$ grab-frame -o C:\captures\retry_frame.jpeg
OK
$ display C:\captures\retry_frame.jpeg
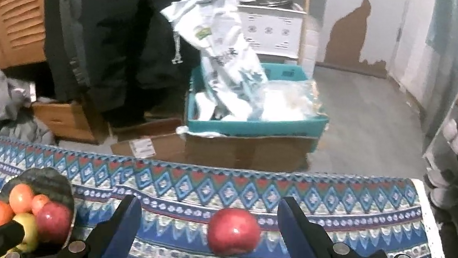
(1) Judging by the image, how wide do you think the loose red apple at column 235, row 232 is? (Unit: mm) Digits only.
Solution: 69
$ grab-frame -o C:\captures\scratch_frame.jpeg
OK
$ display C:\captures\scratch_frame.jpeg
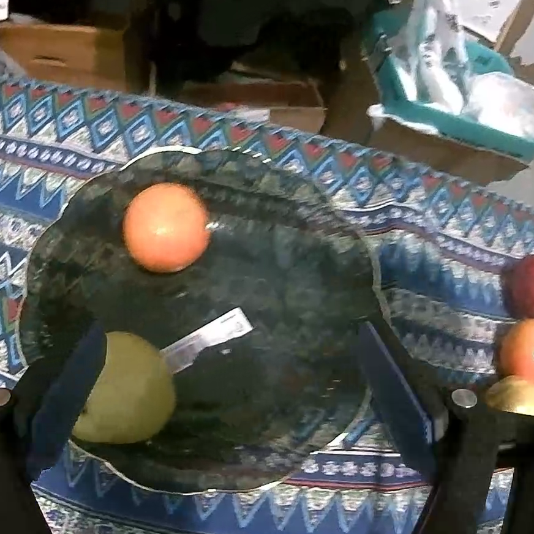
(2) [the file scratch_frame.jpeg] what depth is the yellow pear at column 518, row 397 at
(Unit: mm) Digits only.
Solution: 200
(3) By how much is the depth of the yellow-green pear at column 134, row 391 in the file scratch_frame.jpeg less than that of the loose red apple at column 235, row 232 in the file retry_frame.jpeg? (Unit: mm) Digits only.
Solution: 92
